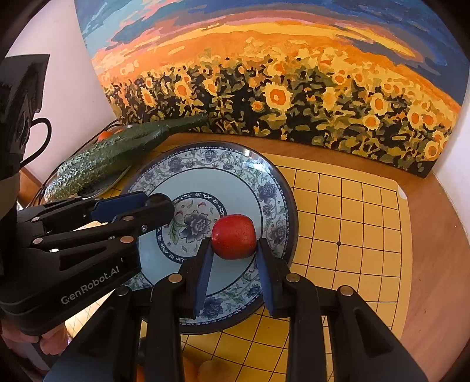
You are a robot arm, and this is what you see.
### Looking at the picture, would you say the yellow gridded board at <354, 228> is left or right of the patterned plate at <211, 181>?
right

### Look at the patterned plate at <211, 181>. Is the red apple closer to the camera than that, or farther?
closer

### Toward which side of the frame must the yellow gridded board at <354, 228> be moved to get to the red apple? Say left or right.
left

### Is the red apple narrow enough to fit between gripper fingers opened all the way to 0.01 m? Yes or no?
no

